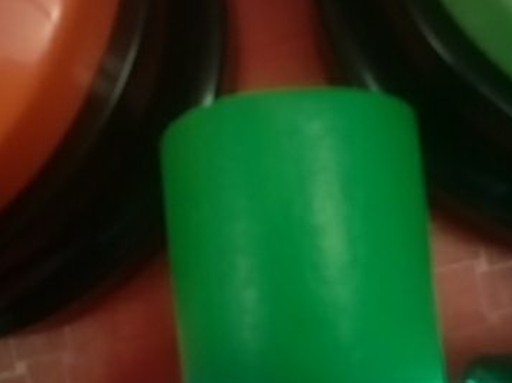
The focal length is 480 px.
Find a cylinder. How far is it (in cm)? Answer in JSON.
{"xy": [297, 215], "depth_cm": 4.3}
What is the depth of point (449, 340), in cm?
6.8
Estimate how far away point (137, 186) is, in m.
0.060
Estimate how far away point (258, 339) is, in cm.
4.3
